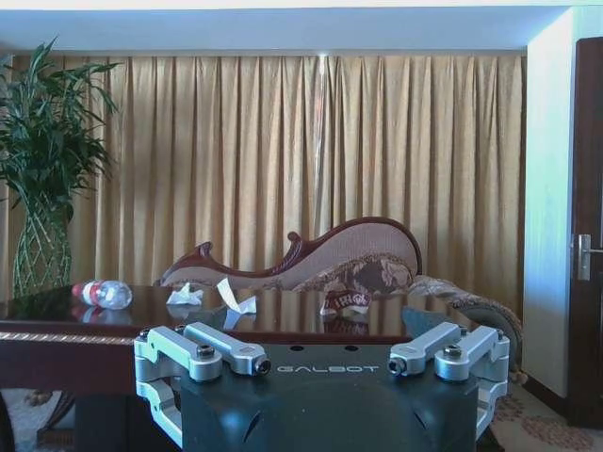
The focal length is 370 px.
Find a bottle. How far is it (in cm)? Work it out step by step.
Location: (105, 294)
Edge pixels: (100, 306), (102, 280)
Size in the image = √((102 - 100)² + (306 - 280)²) = 26 px
Actual size ≈ 6.6 cm
Distance = focal length × actual size / size in the image = 370 × 6.6 / 26 = 93.9 cm
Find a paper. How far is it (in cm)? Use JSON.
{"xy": [181, 297], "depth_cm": 94.4}
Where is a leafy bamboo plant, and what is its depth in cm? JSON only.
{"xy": [51, 151], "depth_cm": 222.8}
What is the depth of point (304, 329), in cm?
78.1
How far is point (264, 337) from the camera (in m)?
0.756
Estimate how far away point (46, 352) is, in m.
0.786
